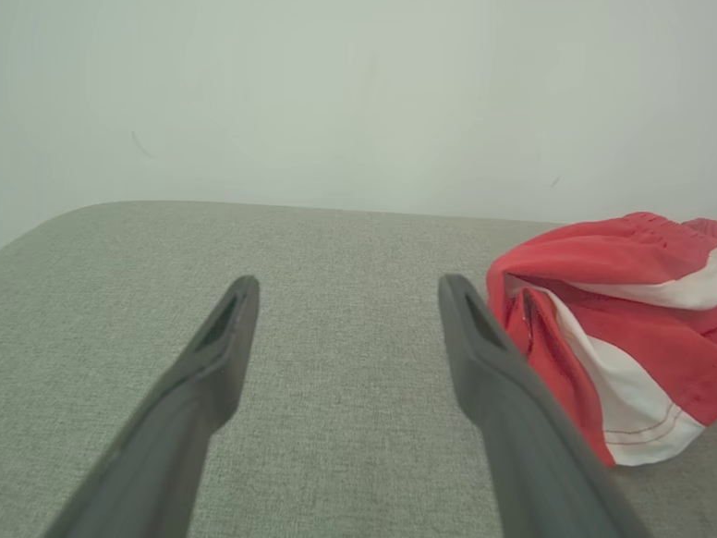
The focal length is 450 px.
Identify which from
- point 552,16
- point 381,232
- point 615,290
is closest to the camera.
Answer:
point 615,290

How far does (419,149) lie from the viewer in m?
0.610

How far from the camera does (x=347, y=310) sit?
306 mm

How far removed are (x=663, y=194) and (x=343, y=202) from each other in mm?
457

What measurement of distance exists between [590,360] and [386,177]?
45.7 cm

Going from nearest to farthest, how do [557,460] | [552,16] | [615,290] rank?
[557,460]
[615,290]
[552,16]

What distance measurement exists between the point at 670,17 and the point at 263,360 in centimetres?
62.9

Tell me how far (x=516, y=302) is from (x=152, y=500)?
0.608ft

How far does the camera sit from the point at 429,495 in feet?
0.658

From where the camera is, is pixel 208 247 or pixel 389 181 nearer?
pixel 208 247

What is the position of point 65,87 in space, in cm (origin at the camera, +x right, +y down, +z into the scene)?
(-39.2, -24.4, 57.2)

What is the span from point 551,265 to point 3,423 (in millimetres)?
289

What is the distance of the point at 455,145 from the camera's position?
0.608 meters

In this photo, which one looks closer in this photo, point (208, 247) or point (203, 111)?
point (208, 247)

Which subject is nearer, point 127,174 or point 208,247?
point 208,247

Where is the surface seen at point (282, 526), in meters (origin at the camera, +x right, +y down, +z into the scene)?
(-0.033, 0.110, 0.185)

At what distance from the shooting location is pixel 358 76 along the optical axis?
0.569 m

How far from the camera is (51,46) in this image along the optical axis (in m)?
0.550

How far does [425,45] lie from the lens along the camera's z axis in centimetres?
55.4

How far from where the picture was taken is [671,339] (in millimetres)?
209

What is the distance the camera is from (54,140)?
23.69 inches

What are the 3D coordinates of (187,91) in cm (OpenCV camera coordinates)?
(-22.5, -23.3, 57.6)
